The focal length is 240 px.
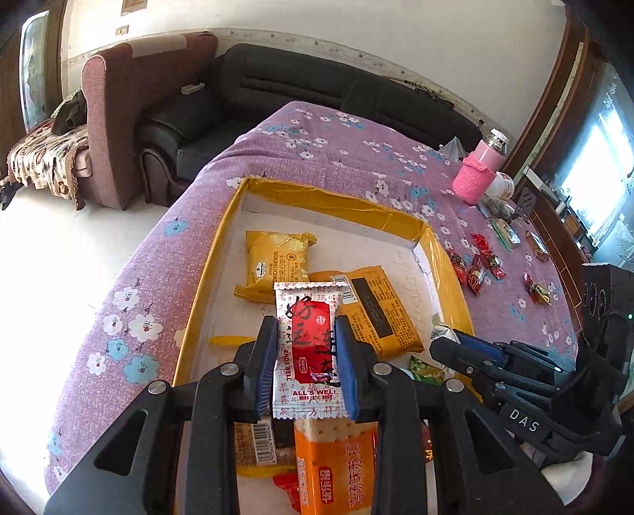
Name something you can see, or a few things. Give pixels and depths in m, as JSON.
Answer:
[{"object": "yellow tray", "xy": [222, 254], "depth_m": 0.191}, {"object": "red-and-white packet", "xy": [309, 329], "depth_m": 0.119}, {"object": "orange cracker pack", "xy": [337, 464], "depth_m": 0.100}]

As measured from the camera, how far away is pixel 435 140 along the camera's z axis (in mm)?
1264

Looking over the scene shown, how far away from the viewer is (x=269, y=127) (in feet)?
1.329

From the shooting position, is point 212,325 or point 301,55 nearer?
point 212,325

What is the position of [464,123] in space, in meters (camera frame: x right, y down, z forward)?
(1.063, -0.902, 1.176)

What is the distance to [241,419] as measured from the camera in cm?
6.6

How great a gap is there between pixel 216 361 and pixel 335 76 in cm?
152.9

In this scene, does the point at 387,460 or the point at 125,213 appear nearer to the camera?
the point at 387,460

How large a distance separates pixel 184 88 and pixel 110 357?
1.506 meters

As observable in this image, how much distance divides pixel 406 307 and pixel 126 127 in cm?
132.0

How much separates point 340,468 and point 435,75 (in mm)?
1922

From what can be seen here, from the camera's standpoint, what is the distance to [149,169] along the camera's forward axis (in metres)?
1.045

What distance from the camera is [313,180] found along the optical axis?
12.66 inches

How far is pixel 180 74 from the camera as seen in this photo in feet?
3.122

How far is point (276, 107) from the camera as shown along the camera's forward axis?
119.5cm

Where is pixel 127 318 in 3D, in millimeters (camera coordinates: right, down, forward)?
(-136, 45, 147)

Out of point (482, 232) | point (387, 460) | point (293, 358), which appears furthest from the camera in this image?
point (482, 232)

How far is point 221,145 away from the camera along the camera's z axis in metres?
1.024
